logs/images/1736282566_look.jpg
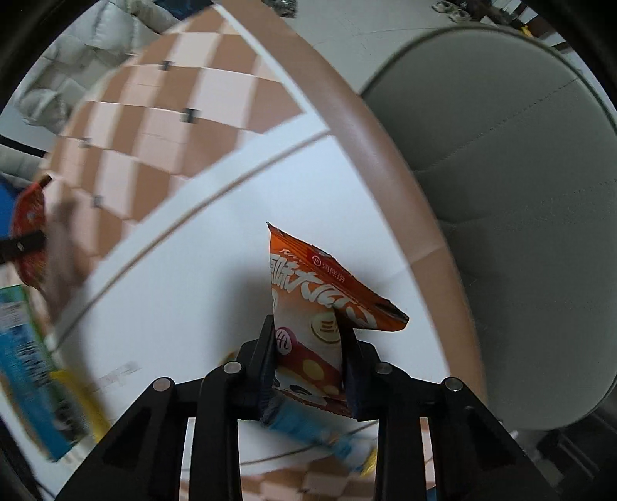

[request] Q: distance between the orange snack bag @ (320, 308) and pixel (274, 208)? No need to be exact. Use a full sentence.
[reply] Measured in 3D, the distance from the orange snack bag @ (320, 308) to pixel (274, 208) is 8 centimetres.
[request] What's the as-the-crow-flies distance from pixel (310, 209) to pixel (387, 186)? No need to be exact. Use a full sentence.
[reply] From pixel (310, 209) to pixel (387, 186) it is 5 centimetres.
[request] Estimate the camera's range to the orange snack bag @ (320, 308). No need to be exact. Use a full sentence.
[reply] Seen from the camera, the orange snack bag @ (320, 308) lies at a depth of 9 centimetres.
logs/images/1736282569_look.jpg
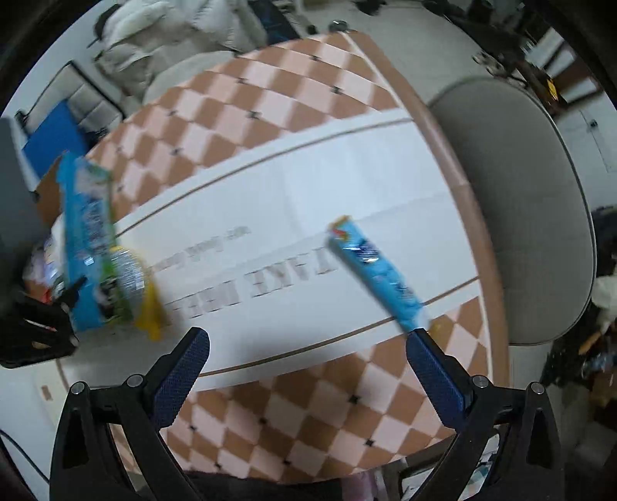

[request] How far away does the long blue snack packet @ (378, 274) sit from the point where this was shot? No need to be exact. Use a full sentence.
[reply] The range from the camera to the long blue snack packet @ (378, 274) is 22 centimetres.
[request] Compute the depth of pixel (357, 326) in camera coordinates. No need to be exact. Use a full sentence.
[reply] From the lens, pixel (357, 326) is about 24 centimetres away.
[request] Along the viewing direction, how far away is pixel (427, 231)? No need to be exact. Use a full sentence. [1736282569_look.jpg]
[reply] The estimated depth of pixel (427, 231) from the camera is 24 centimetres.
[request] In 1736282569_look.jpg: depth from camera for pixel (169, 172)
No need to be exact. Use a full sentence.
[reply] The camera is separated from pixel (169, 172) by 27 centimetres.
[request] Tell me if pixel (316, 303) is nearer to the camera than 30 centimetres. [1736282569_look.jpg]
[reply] Yes.
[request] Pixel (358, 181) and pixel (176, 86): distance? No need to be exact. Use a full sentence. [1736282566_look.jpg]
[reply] The direct distance between pixel (358, 181) and pixel (176, 86) works out to 16 centimetres.
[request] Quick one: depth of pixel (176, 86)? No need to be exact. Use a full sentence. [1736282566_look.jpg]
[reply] The camera is separated from pixel (176, 86) by 13 centimetres.
